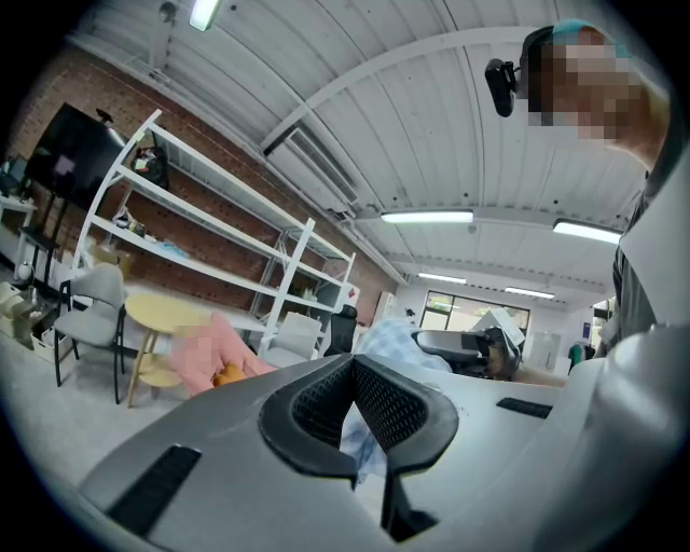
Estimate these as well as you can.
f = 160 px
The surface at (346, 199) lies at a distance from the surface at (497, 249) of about 2.99m.
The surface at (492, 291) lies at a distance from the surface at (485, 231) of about 3.61m.
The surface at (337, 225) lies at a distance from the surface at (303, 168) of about 1.38m.
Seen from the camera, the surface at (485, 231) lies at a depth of 2.21m.
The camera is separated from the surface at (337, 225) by 3.15m.
